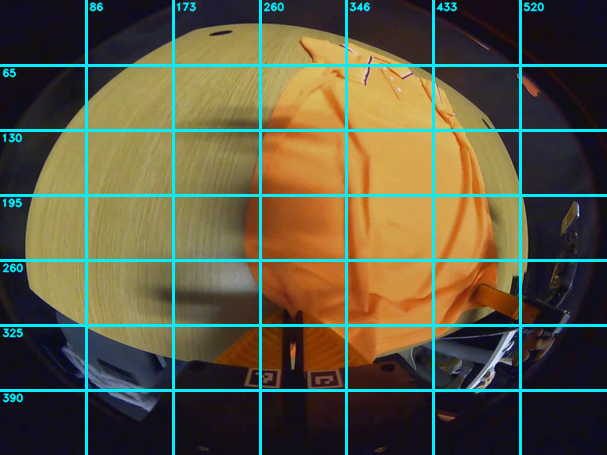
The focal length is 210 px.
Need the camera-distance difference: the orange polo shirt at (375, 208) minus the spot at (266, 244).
2.4 cm more distance.
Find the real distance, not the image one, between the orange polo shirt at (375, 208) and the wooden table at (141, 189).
Roughly 20.4 cm.
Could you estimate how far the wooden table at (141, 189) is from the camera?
It's about 12.5 cm away.
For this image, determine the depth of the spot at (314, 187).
Depth: 16.0 cm.
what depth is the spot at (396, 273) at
About 17.6 cm from the camera.
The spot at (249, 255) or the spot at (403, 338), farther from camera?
The spot at (403, 338) is farther.
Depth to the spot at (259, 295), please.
It's about 14.6 cm away.
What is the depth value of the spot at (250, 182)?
14.9 cm from the camera.
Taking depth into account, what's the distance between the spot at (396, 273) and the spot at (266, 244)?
approx 12.6 cm
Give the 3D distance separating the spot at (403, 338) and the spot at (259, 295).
roughly 17.4 cm
